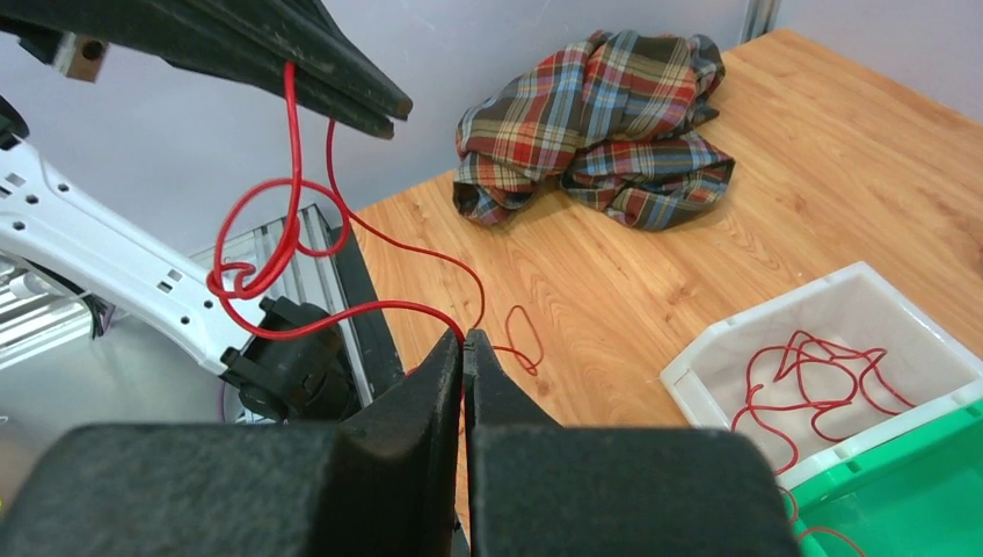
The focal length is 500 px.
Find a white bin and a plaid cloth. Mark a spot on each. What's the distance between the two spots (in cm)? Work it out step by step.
White bin: pixel (847, 306), depth ≈ 41.3 cm
Plaid cloth: pixel (588, 122), depth ≈ 53.5 cm
Offset across the image ≈ 27.1 cm
Depth offset = 53.5 - 41.3 = 12.2 cm
Distance = √(offset across the image² + depth offset²) = √(27.1² + 12.2²) = 29.7 cm
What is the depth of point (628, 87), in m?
0.550
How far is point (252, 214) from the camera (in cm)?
66.8
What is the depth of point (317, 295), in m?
0.590
